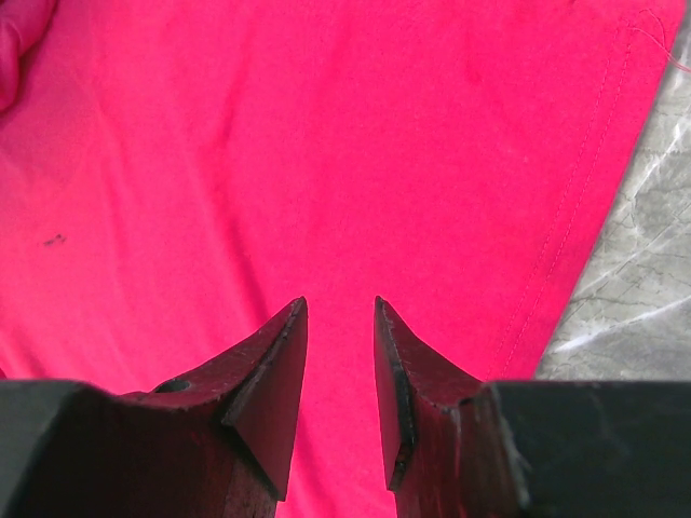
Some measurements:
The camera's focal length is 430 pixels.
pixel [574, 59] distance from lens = 0.185 m.
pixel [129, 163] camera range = 0.309 m.
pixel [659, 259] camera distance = 0.183 m.
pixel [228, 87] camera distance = 0.262 m.
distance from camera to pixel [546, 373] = 0.209 m.
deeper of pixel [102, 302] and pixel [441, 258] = Pixel [102, 302].
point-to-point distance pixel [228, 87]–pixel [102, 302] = 0.208 m.
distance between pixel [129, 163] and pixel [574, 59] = 0.290 m.
